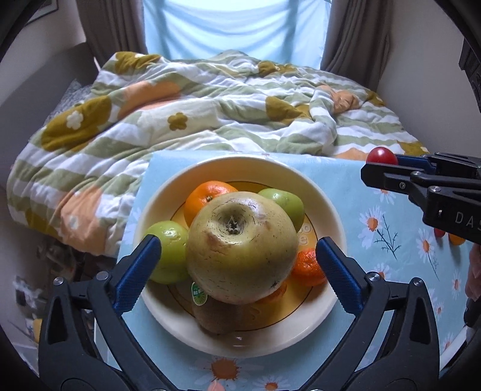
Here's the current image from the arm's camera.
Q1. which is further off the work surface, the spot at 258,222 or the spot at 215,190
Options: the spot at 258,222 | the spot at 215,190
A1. the spot at 258,222

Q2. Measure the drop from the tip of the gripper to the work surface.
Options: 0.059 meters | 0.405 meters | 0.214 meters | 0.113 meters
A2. 0.059 meters

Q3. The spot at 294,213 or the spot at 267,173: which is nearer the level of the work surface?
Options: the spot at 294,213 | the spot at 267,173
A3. the spot at 267,173

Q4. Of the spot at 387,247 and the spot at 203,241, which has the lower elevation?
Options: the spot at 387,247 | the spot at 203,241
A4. the spot at 387,247

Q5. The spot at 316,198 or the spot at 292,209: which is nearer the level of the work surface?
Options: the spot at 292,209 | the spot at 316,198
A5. the spot at 316,198

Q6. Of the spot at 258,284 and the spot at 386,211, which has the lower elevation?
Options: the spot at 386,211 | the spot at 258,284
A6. the spot at 386,211

